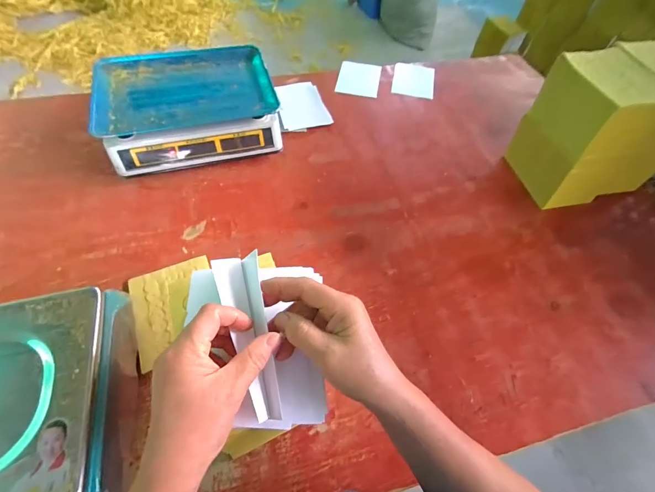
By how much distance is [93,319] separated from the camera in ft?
1.27

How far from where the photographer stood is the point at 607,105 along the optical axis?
1.573 feet

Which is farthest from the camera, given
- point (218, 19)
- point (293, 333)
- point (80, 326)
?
point (218, 19)

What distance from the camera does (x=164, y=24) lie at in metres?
2.26

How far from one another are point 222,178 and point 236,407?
499 mm

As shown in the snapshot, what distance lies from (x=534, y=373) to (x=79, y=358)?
0.60 meters

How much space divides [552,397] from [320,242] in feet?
1.38

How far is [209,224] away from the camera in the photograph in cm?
58.5

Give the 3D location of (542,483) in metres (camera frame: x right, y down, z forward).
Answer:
(0.867, 0.958, 1.289)

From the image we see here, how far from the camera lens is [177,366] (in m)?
0.23

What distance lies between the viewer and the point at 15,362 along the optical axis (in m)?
0.35

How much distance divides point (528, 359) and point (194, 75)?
79.7 centimetres

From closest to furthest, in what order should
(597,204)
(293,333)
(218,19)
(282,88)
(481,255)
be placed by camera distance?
(293,333), (481,255), (597,204), (282,88), (218,19)

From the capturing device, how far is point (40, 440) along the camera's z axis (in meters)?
0.32

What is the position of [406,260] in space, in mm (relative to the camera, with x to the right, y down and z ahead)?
(139, 26, 565)

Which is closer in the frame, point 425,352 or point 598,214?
point 425,352

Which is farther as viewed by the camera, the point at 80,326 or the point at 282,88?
the point at 282,88

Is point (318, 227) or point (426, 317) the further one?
point (318, 227)

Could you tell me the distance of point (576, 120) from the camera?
0.54m

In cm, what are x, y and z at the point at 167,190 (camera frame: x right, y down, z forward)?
(-31.0, -10.7, 62.0)

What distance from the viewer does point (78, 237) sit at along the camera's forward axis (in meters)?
0.55

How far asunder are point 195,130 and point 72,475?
51.6 cm

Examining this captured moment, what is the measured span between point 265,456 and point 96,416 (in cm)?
20.1
